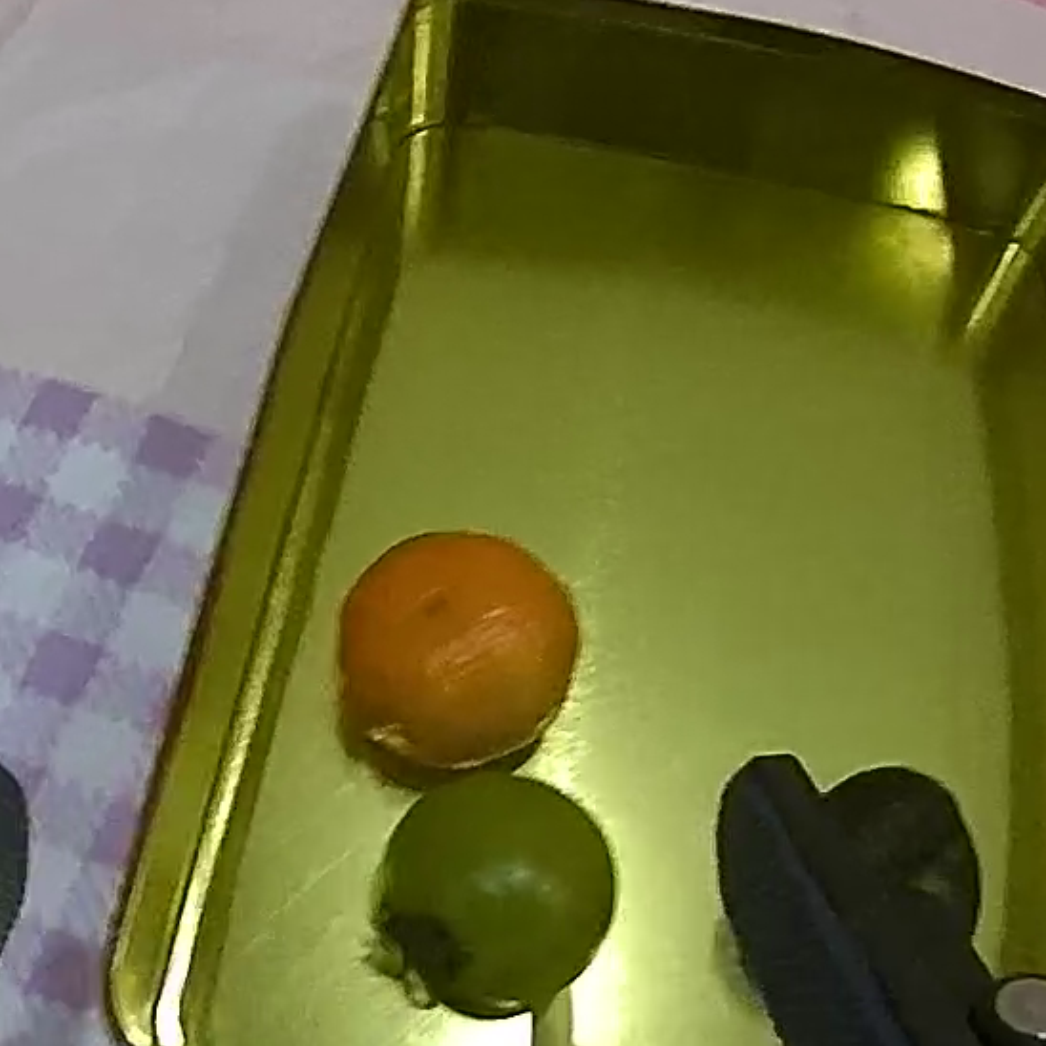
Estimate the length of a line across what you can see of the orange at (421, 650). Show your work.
True size ≈ 3.9 cm
Opposite edges: (338, 650), (577, 650)
Apparent size = 577 - 338 = 239 px
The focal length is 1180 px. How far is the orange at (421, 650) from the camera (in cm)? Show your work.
Depth = focal length × true size / apparent size = 1180 × 3.9 / 239 = 19.3 cm
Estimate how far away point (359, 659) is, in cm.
18.9
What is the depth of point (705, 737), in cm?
20.7
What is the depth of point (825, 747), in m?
0.20
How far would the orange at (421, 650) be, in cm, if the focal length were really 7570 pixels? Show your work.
Depth = focal length × true size / apparent size = 7570 × 3.9 / 239 = 123.5 cm
